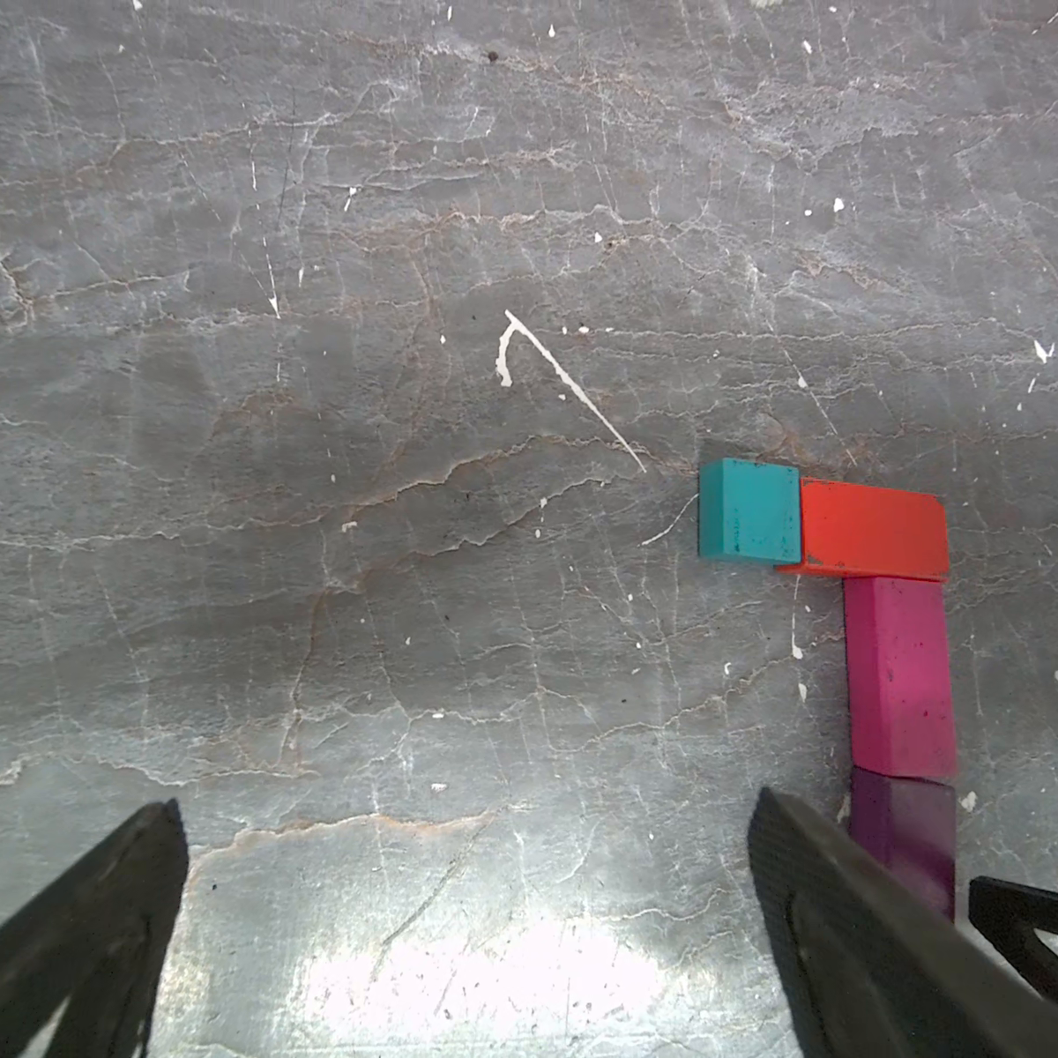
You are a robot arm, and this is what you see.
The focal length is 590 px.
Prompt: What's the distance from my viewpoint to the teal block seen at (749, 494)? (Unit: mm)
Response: 196 millimetres.

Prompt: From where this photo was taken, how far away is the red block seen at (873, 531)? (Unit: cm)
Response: 20.4 centimetres.

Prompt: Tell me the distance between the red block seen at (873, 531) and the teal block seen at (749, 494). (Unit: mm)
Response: 49 millimetres.

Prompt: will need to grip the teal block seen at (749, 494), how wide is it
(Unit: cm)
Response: 3.3 centimetres.

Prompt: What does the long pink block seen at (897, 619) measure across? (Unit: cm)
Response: 3.3 centimetres.

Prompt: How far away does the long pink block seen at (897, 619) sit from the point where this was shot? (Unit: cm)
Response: 20.2 centimetres.

